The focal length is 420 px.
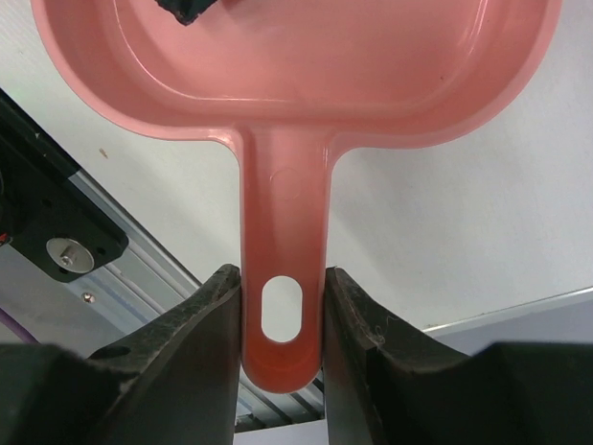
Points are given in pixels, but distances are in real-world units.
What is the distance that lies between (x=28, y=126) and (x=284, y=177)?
16.1cm

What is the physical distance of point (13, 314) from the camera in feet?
1.027

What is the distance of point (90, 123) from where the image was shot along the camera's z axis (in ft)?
0.652

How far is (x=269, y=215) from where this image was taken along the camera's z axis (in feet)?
0.407

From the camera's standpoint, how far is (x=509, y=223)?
20.3 centimetres

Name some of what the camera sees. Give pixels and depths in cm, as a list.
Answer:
- pink plastic dustpan [422,81]: 14.2 cm

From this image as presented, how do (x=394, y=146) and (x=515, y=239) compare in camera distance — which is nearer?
(x=394, y=146)

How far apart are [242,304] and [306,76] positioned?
0.080 meters

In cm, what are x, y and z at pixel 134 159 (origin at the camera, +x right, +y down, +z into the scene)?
(-8.2, -3.2, 20.9)

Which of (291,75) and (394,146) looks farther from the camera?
(291,75)

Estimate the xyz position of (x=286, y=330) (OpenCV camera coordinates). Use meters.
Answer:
(-0.006, 0.072, 0.278)

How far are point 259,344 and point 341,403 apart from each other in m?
0.040

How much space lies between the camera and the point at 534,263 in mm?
215

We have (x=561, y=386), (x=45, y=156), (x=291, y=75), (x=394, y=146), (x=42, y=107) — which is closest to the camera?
(x=561, y=386)

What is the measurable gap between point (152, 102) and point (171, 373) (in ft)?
0.318

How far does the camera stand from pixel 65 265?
0.859 ft

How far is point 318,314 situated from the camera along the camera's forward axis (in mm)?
131

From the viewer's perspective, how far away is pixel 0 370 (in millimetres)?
32
